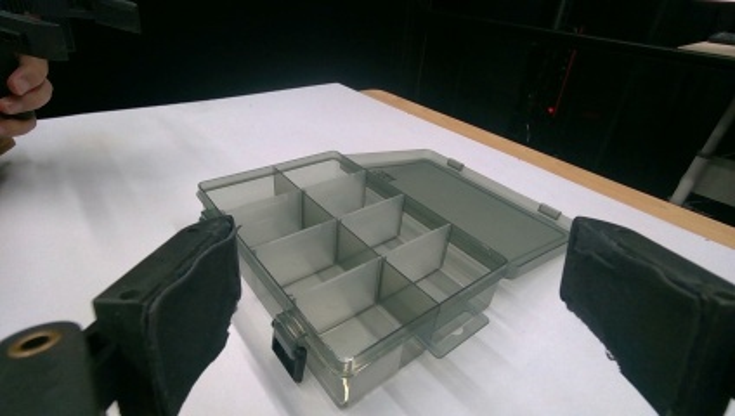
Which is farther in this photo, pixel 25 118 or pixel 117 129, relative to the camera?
pixel 117 129

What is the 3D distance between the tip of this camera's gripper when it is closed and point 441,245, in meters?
0.163

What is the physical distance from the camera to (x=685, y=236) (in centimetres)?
36.1

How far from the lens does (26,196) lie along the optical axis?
0.330 metres

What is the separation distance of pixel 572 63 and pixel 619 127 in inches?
13.78

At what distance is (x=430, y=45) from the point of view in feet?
4.779

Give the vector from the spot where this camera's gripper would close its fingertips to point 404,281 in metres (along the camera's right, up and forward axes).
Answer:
(0.013, -0.036, 0.107)

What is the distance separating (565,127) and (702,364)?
197.6cm

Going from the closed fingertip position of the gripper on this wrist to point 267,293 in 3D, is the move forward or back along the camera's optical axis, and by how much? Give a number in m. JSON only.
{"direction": "forward", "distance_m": 0.113}

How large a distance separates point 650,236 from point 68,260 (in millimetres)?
491

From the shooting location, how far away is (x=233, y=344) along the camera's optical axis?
0.219 metres

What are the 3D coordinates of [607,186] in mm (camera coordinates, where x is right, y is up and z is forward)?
(299, 27, 466)

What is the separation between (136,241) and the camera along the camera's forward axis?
288mm

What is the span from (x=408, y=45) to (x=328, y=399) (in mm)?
1230

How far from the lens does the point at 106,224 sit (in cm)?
30.5

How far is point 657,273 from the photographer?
0.067 meters

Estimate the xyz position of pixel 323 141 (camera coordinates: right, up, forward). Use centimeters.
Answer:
(-5.6, 8.5, 48.5)

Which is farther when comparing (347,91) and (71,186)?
(347,91)

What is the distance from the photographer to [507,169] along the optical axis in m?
0.457

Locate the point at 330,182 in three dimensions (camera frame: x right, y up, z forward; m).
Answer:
(-0.030, 0.020, 0.308)

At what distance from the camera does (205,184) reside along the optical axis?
0.290 metres

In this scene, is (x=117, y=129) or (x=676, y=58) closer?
(x=117, y=129)

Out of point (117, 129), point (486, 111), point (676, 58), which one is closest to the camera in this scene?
point (117, 129)

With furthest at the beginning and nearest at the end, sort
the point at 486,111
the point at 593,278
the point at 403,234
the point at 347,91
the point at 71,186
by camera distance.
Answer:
the point at 486,111 → the point at 347,91 → the point at 71,186 → the point at 403,234 → the point at 593,278

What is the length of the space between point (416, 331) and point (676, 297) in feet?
0.452

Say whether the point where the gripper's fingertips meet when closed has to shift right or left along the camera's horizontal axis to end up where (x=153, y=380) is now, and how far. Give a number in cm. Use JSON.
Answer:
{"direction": "left", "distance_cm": 4.3}

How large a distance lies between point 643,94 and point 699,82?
171 mm
